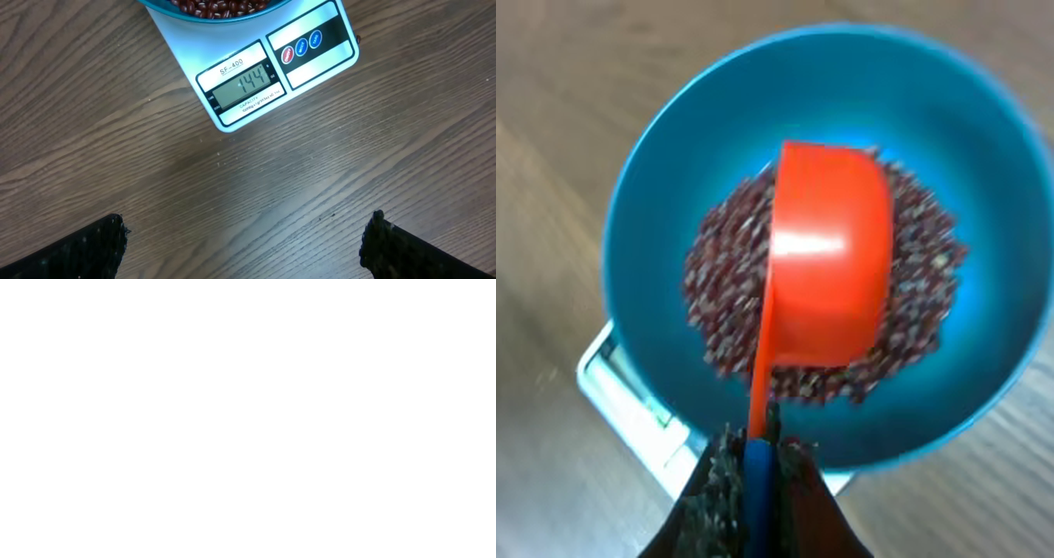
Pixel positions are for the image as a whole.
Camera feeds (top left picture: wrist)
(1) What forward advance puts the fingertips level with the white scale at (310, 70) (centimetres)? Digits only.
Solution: 17.0
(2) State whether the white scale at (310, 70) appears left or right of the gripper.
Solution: right
